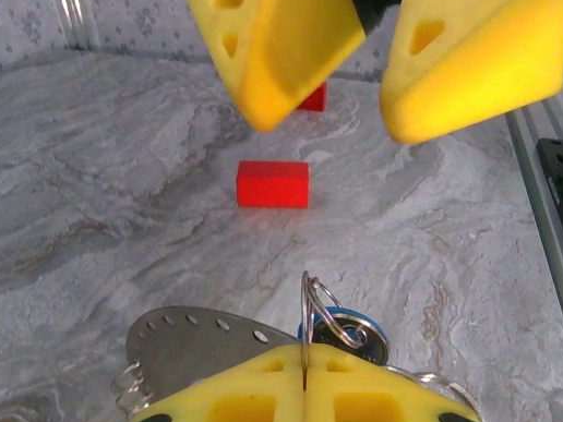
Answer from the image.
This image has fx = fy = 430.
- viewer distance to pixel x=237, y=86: 93 millimetres
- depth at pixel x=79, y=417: 224 millimetres
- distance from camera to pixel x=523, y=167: 428 millimetres
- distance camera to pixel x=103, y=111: 522 millimetres
